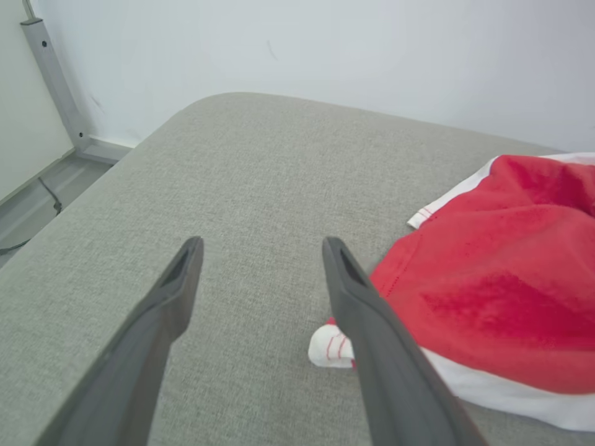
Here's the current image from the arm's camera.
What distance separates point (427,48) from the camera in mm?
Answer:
roughly 485 millimeters
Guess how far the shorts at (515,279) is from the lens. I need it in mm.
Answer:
roughly 155 millimeters
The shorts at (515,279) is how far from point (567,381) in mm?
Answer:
roughly 46 millimeters
